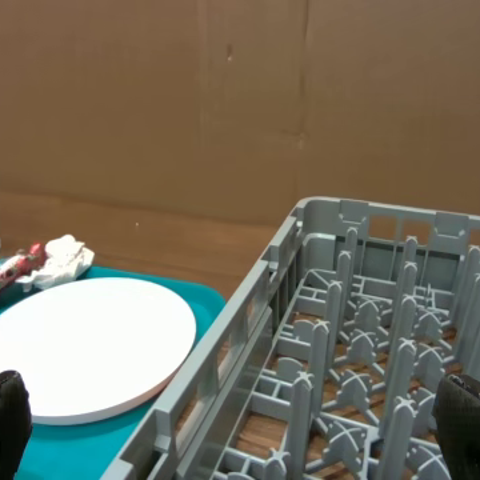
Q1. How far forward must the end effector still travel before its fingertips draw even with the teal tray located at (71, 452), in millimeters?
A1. 136 mm.

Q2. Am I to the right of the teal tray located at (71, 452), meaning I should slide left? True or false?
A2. True.

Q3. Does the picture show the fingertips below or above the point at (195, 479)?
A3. Above.

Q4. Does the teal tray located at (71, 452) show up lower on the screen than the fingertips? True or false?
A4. True.

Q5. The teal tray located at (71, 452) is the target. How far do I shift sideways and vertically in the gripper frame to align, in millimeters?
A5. Left: 112 mm, down: 187 mm.

